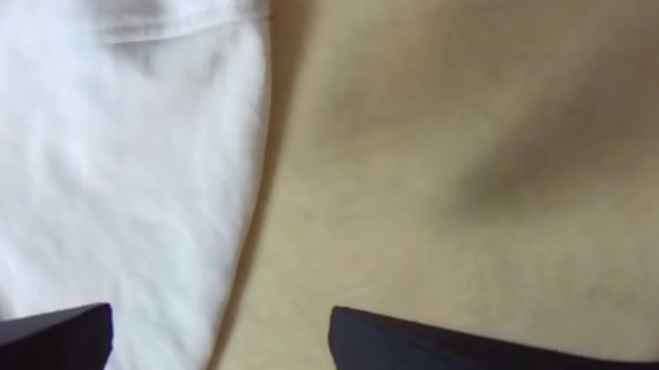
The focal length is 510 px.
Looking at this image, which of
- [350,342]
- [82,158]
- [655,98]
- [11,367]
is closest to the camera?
[11,367]

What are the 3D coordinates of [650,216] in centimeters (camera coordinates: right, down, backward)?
(9.6, 0.9, -12.9)

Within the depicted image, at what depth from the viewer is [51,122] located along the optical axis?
0.139m

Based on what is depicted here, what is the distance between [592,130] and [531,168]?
21 millimetres

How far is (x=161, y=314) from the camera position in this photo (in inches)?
6.02

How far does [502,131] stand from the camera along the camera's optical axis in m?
0.128

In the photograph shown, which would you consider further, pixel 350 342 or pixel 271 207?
pixel 271 207

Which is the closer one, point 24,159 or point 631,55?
point 631,55

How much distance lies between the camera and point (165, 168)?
0.458 ft

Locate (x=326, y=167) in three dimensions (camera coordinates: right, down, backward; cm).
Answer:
(-0.1, -0.5, -13.6)

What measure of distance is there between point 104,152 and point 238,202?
44mm

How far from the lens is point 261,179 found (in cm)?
13.8

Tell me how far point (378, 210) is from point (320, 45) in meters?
0.046

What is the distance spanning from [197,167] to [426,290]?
74mm

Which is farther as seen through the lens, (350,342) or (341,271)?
(341,271)

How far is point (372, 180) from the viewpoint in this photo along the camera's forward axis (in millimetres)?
135

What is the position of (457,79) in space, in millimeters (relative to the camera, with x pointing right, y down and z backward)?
(33, -26, -126)

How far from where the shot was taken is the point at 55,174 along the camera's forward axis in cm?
14.4

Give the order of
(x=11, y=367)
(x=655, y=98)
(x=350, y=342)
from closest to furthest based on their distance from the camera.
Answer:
(x=11, y=367)
(x=350, y=342)
(x=655, y=98)

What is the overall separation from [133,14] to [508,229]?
0.119 m

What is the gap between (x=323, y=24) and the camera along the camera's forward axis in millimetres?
125

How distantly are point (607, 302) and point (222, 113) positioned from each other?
0.128m

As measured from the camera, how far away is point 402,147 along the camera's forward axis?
132 millimetres
